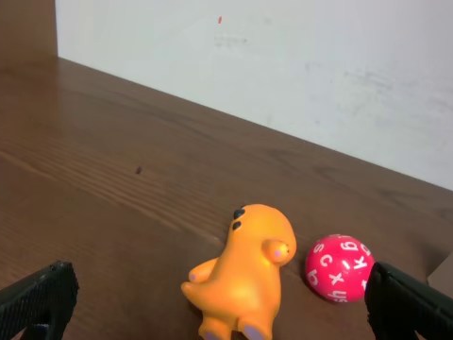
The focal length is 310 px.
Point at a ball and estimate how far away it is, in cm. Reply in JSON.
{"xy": [341, 261], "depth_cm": 28.2}
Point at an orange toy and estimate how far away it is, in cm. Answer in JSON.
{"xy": [234, 287], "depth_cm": 22.1}
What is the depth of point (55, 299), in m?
0.084
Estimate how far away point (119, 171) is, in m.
0.400
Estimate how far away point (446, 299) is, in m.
0.068
